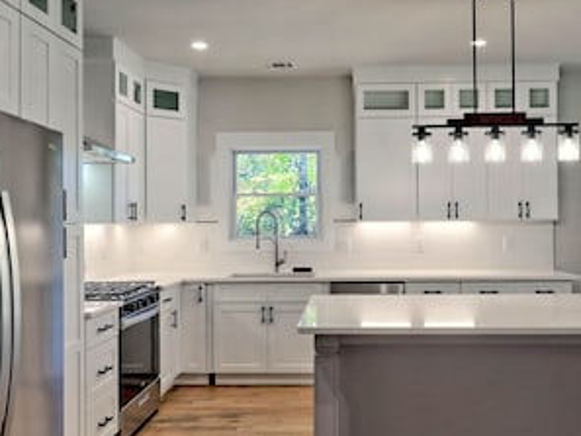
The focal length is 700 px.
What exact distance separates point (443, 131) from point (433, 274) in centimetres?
118

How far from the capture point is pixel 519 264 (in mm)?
5902

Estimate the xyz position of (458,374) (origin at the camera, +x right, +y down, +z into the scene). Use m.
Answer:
(0.80, 0.74, 3.30)

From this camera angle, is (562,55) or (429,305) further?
(562,55)

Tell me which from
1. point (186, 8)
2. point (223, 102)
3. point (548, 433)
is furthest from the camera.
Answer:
point (223, 102)

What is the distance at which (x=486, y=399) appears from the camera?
329 cm

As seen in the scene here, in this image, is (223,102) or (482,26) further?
(223,102)

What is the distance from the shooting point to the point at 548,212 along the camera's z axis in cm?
564

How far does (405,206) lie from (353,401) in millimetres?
2672

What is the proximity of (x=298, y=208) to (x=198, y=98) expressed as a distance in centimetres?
128

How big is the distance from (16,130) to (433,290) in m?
3.66

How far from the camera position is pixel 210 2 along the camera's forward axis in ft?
13.3

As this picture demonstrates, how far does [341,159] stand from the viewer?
19.8 ft

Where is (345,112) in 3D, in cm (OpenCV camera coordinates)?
(48, -91, 604)

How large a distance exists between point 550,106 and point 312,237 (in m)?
2.25

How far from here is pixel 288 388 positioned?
543 centimetres

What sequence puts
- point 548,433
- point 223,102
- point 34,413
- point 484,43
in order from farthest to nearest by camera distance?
1. point 223,102
2. point 484,43
3. point 548,433
4. point 34,413

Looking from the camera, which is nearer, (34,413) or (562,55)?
(34,413)

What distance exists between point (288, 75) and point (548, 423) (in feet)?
12.2

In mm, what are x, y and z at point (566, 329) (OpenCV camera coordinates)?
(1111, 448, 2773)

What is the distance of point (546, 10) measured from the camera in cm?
414

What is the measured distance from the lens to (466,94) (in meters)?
5.66

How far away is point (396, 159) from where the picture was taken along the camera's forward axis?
5.75m
